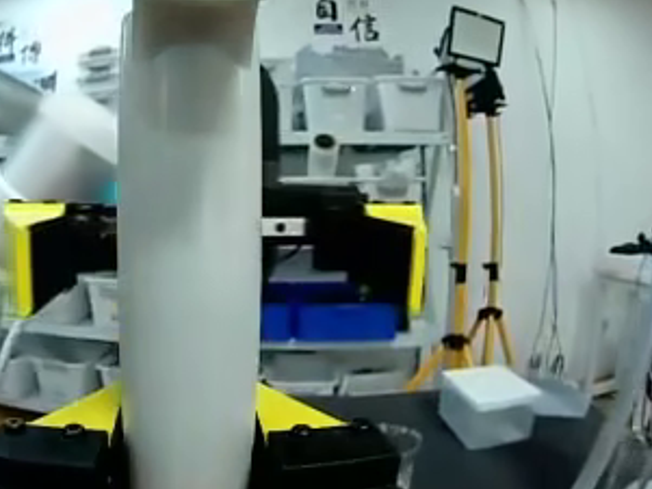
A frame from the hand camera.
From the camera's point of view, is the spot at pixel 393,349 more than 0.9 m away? yes
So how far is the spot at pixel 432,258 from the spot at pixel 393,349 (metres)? 0.49 m
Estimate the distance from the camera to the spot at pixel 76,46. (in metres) 2.20 m
